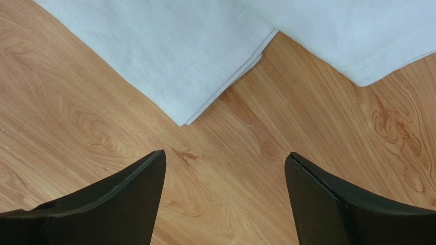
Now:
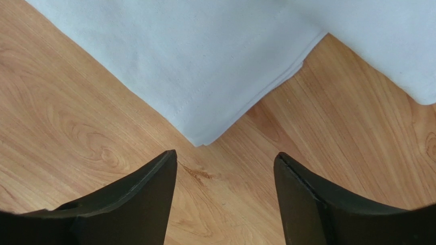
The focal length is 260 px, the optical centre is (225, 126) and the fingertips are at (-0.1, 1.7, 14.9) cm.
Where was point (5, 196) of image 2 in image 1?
[16, 182]
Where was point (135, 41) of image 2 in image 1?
[129, 40]
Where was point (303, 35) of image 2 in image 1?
[259, 32]
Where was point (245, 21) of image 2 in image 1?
[214, 22]
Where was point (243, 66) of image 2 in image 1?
[214, 57]
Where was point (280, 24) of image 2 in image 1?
[241, 24]
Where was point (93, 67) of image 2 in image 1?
[96, 64]
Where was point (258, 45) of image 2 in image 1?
[225, 41]
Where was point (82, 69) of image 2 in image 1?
[88, 66]
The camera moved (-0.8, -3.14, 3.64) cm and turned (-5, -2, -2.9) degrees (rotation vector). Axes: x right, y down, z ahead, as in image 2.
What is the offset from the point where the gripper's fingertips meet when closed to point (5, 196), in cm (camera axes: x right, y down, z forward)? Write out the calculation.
Match in image 1: (16, 182)
Lens distortion: small
Corrected for the turn = (16, 182) rotated by (5, 2, 2.9) degrees = (31, 148)
Parallax in y = 148 - 196 = -48 px
Pixels from centre = 148 - 126 = 22 px
Depth = (focal length * move down - pixels from centre * move ahead) / parallax = (260 * (-3.14) - 22 * 3.64) / (-48) = (-816.4 - 80.08) / (-48) = -896.48 / (-48) = 18.7 cm
Right of the camera: about -16.1 cm
Down from the camera: about 5.1 cm
Offset = (right, down, depth) - fingertips = (-16.1, 5.1, 18.7) - (-0.1, 1.7, 14.9) = (-16.0, 3.4, 3.8) cm
Would closing now pinch that exact spot? no
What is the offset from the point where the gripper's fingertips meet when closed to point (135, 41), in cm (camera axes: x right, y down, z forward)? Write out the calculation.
Match in image 1: (129, 40)
Lens distortion: small
Corrected for the turn = (129, 40) rotated by (5, 2, 2.9) degrees = (141, 11)
Parallax in y = 11 - 41 = -30 px
Pixels from centre = 11 - 126 = -115 px
Depth = (focal length * move down - pixels from centre * move ahead) / parallax = (260 * (-3.14) - (-115) * 3.64) / (-30) = (-816.4 - (-418.6)) / (-30) = -397.8 / (-30) = 13.3 cm
Right of the camera = (x - centre x) * depth / focal length = (135 - 225) * 13.3 / 260 = -4.6 cm
Down from the camera = (y - centre y) * depth / focal length = (41 - 126) * 13.3 / 260 = -4.3 cm
Offset = (right, down, depth) - fingertips = (-4.6, -4.3, 13.3) - (-0.1, 1.7, 14.9) = (-4.5, -6.0, -1.6) cm
Would closing now pinch that exact spot? no
